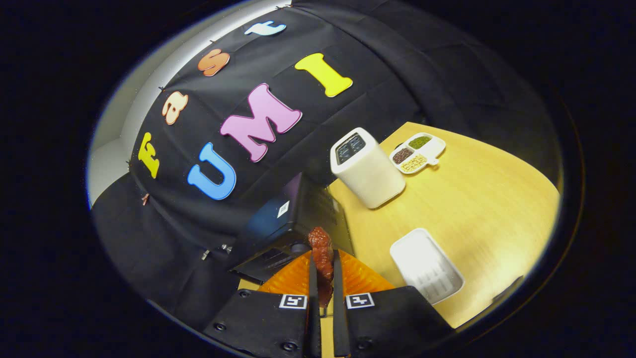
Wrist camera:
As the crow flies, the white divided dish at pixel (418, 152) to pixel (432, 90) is 56.3 centimeters.
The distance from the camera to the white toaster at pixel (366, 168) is 33.2 centimeters.
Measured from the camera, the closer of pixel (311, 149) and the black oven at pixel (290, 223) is the black oven at pixel (290, 223).
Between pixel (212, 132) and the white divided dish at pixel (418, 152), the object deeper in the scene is pixel (212, 132).
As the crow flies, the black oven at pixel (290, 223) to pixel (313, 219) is 6.1 centimeters.
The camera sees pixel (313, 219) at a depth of 29.5 centimeters.
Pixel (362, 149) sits 32.6 centimeters from the camera.
